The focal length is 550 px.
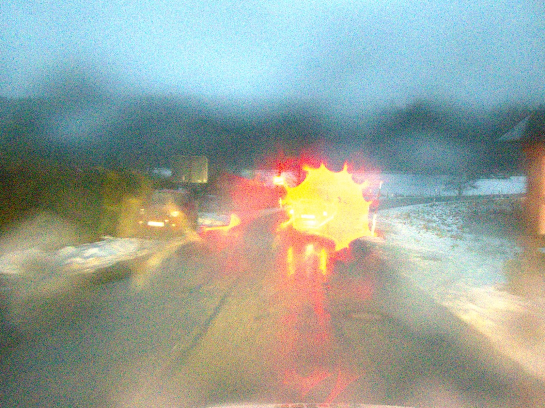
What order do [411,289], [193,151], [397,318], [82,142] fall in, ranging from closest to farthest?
[397,318] < [411,289] < [193,151] < [82,142]

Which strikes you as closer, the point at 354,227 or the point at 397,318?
the point at 397,318

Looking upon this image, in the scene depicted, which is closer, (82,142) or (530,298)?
(530,298)

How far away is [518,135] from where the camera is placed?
8.40m

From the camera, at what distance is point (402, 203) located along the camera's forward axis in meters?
23.7

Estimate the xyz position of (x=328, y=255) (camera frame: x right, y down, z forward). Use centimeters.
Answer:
(210, 181, 2043)

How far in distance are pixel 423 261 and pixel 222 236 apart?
7.70 metres

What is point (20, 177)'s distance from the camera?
11481 mm

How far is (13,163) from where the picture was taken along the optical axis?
11.0m

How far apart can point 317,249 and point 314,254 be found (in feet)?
0.80

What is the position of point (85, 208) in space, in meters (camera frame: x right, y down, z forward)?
(-5.17, 0.12, 15.36)

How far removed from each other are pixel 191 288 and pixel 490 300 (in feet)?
15.6

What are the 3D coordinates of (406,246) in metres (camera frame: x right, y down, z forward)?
(4.90, 1.50, 19.99)

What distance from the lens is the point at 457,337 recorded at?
6347 mm

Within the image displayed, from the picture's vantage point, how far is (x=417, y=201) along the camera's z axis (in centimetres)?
2346

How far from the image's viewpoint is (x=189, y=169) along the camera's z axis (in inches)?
1091

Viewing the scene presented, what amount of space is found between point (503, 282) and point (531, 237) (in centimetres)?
216

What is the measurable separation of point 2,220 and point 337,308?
270 inches

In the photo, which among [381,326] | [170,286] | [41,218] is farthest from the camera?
[41,218]

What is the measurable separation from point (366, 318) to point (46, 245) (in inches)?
341

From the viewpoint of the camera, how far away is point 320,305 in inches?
319

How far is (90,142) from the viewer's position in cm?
5864

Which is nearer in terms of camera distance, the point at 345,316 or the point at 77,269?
the point at 345,316
